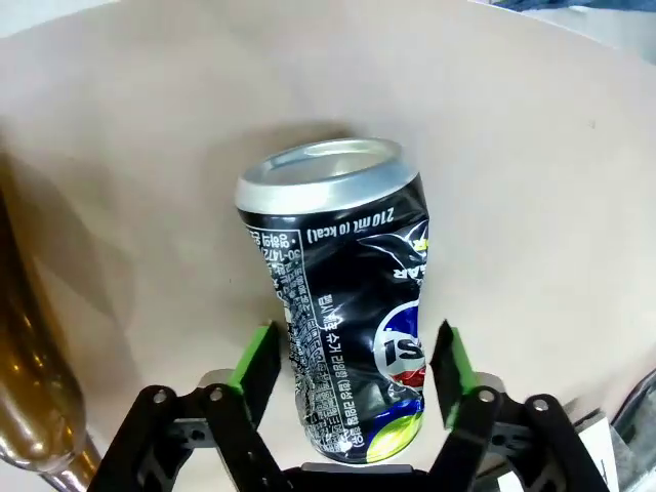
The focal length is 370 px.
What distance separates the point at 279,140 from the camera?
(A) 5.9 centimeters
(B) 49.7 centimeters
(C) 12.0 centimeters
(D) 24.4 centimeters
(C) 12.0 centimeters
how far apart the Pepsi can at 343,296 and the point at 149,441
(A) 4.1 centimeters
(B) 6.8 centimeters
(C) 11.2 centimeters
(B) 6.8 centimeters
If you measured from the camera, would the point at 560,426 or the point at 228,186 be closer?
(A) the point at 228,186
(B) the point at 560,426
(B) the point at 560,426
